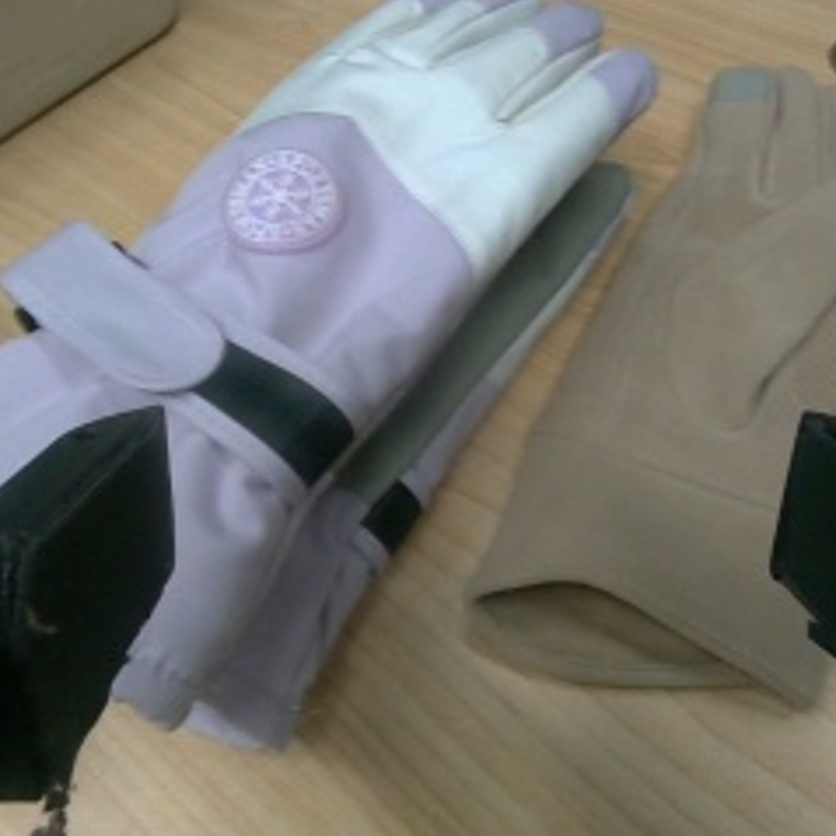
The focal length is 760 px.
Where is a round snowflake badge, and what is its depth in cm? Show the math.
Location: (281, 201)
Endpoints: (225, 201), (341, 201)
Size in the image = 341 - 225 = 116 px
Real size ≈ 2.8 cm
Distance = focal length * real size / size in the image = 760 * 2.8 / 116 = 18.3 cm
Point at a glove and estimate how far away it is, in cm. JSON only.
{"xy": [624, 592], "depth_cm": 17.7}
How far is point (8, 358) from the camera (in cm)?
18.0
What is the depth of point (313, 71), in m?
0.219
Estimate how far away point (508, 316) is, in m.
0.227
